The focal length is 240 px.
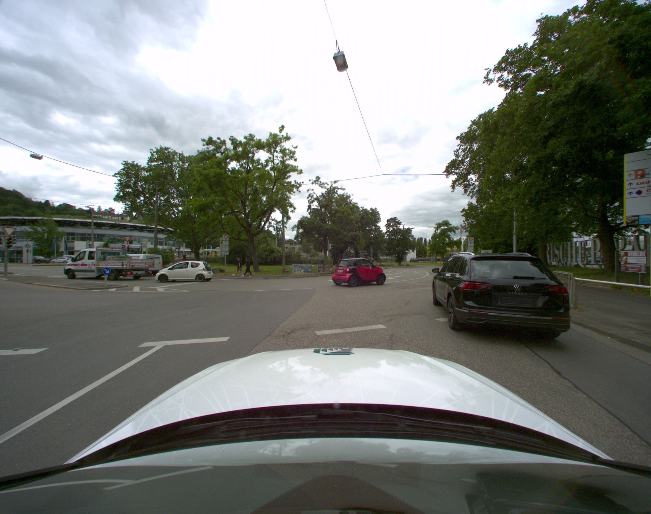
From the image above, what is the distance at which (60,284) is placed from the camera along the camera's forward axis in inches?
547

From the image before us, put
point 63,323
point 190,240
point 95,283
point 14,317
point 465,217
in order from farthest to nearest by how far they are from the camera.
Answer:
point 190,240, point 465,217, point 95,283, point 14,317, point 63,323

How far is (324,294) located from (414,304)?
370cm

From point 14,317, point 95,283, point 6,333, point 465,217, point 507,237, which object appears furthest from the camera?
point 507,237

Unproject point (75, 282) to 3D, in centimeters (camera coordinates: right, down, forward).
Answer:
(-1550, 162, 1484)

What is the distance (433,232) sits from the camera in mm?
72033

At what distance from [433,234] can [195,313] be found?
7444cm

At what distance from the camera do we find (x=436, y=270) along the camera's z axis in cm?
710

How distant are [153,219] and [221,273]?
18859 mm

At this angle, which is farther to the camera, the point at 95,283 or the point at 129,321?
the point at 95,283

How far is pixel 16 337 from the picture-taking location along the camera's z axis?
4.87m

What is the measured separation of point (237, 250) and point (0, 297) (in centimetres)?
3348

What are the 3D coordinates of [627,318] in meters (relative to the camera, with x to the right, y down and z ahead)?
(7.12, 1.48, 5.83)

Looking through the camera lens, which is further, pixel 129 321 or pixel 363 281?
pixel 363 281

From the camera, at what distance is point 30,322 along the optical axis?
19.6 ft

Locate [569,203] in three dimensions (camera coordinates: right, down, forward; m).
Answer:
(16.15, -3.44, 16.44)

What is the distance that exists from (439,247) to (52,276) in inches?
2867

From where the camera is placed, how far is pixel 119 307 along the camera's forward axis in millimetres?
7650

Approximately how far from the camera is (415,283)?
14166 millimetres

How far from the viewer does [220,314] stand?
662cm

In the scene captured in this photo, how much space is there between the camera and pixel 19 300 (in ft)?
30.7

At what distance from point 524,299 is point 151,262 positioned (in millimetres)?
22431

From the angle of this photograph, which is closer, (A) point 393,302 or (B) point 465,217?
(A) point 393,302
